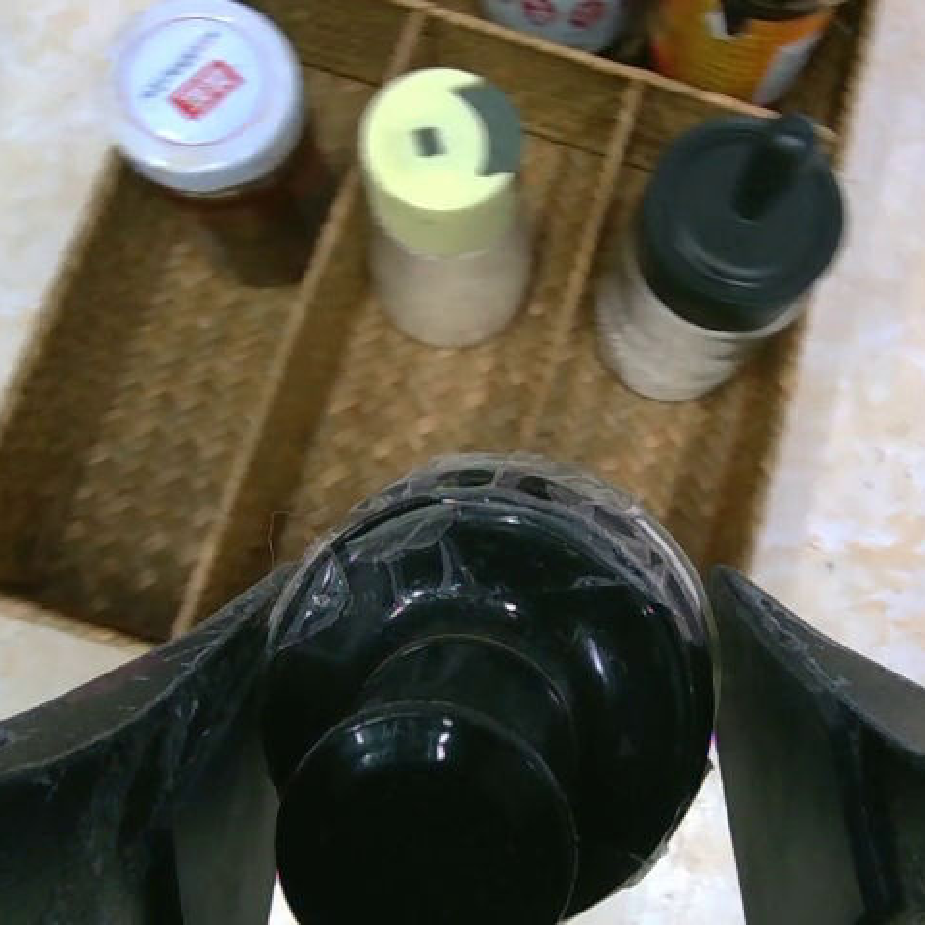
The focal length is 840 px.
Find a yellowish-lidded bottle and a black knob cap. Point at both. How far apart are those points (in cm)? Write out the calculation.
Yellowish-lidded bottle: at (442, 174), depth ≈ 24.4 cm
Black knob cap: at (480, 675), depth ≈ 9.3 cm
Gap across the image ≈ 11.1 cm
Depth gap = 24.4 - 9.3 = 15.1 cm
Total distance = √(gap across the image² + depth gap²) = √(11.1² + 15.1²) = 18.7 cm
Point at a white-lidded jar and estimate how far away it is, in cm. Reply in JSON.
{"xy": [205, 87], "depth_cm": 25.5}
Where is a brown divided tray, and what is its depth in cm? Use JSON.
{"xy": [105, 465], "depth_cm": 32.9}
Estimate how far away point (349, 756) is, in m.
0.083
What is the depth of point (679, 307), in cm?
25.8
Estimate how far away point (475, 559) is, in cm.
10.6
